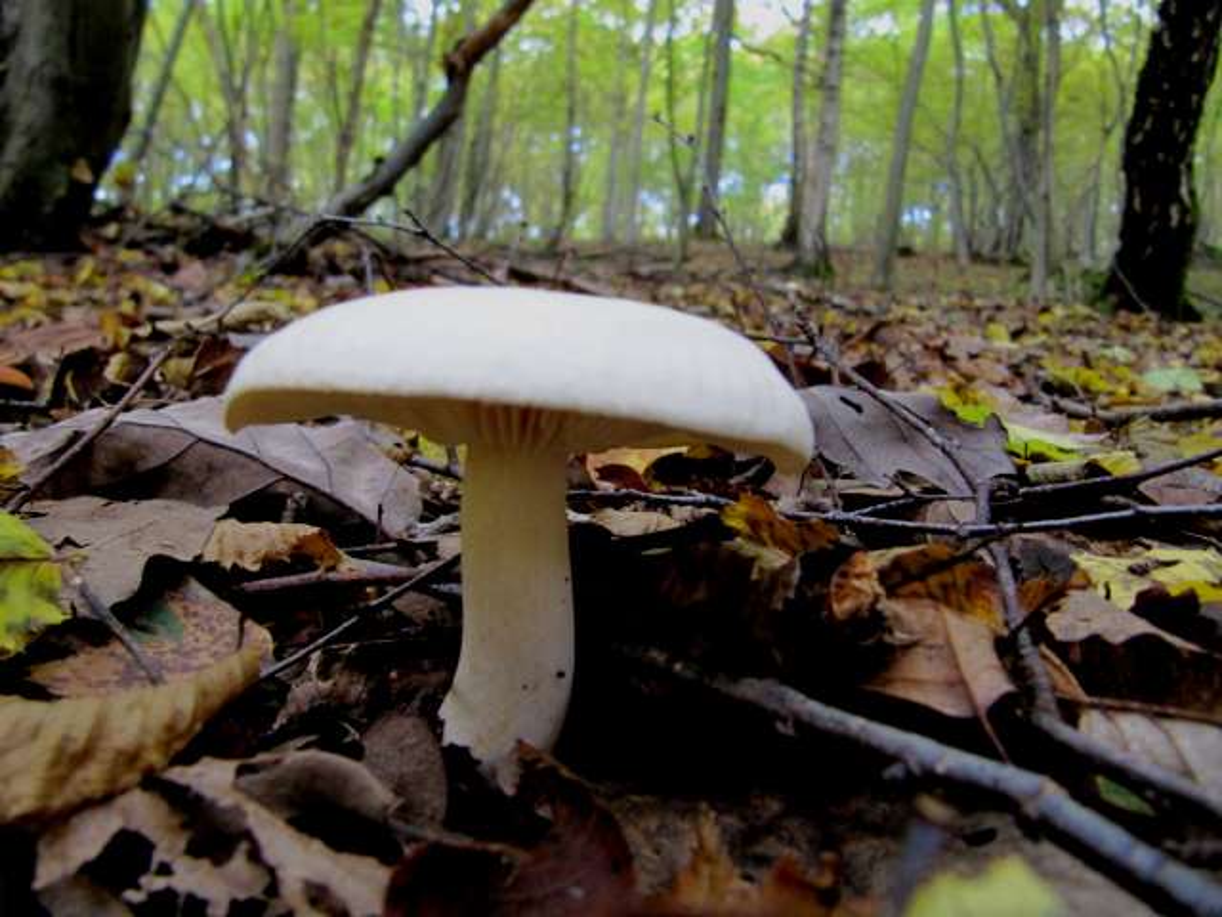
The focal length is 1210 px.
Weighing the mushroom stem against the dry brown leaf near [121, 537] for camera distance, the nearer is the mushroom stem.
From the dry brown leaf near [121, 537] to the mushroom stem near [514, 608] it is 7.9 cm.
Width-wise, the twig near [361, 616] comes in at 0.2 cm.
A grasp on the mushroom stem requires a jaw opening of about 1.7 cm.
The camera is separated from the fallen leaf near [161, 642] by 19.6 cm.
